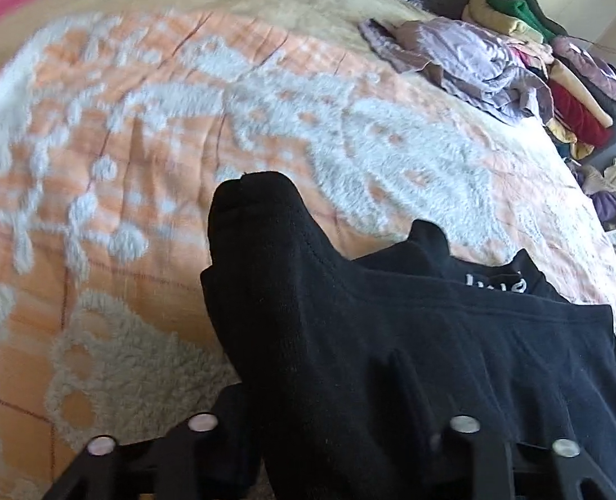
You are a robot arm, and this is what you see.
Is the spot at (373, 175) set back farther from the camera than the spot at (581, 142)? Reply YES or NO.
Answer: NO
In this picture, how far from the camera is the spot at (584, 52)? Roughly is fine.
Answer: Estimated at 1218 mm.
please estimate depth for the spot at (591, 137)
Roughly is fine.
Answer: Looks like 1281 mm.
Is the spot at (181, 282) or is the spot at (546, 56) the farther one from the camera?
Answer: That's the spot at (546, 56).
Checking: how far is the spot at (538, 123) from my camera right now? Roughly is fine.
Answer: The camera is 803 mm from the spot at (538, 123).
